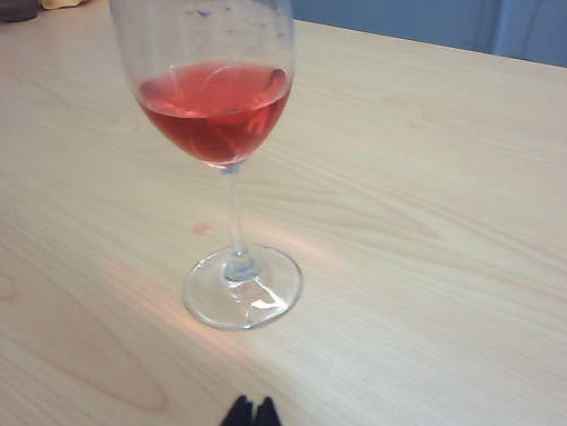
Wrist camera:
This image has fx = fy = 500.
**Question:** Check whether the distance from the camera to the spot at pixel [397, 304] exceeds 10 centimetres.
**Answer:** Yes

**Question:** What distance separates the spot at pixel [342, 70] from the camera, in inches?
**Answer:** About 23.7 inches from the camera.

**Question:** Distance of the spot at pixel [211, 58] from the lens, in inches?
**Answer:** Roughly 7.6 inches.

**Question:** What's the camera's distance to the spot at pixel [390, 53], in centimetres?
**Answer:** 64.2 centimetres, roughly.

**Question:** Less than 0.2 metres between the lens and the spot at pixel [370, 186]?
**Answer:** No

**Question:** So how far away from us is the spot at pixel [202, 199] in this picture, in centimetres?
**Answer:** Around 39.8 centimetres.

